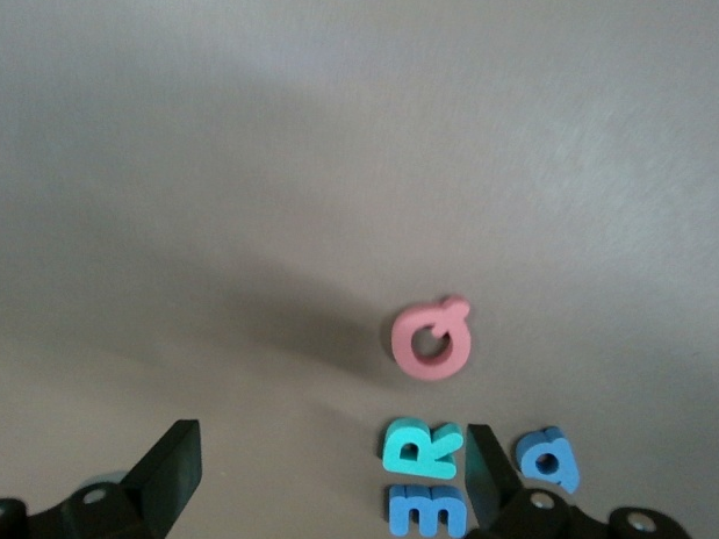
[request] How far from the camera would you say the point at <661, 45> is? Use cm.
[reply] Roughly 15.8 centimetres
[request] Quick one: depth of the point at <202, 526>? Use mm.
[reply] Roughly 227 millimetres
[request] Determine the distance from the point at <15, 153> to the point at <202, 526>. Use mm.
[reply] Roughly 193 millimetres
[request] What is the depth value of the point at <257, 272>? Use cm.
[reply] Roughly 18.9 centimetres
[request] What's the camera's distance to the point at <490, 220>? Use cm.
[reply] Roughly 17.8 centimetres
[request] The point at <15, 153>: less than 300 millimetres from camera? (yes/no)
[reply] Yes
